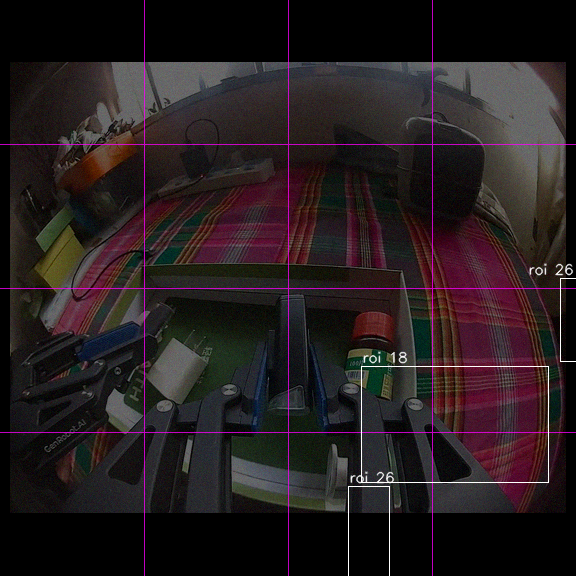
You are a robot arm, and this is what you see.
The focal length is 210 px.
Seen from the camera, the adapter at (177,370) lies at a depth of 12.6 cm.
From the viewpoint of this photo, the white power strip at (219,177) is 33.5 cm away.
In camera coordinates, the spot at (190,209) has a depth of 31.9 cm.
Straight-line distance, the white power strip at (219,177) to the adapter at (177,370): 34.4 cm.
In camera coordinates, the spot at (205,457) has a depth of 4.5 cm.
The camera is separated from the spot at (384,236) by 21.0 cm.
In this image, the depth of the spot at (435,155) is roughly 15.8 cm.
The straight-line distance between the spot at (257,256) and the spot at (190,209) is 20.3 cm.
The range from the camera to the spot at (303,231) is 22.8 cm.
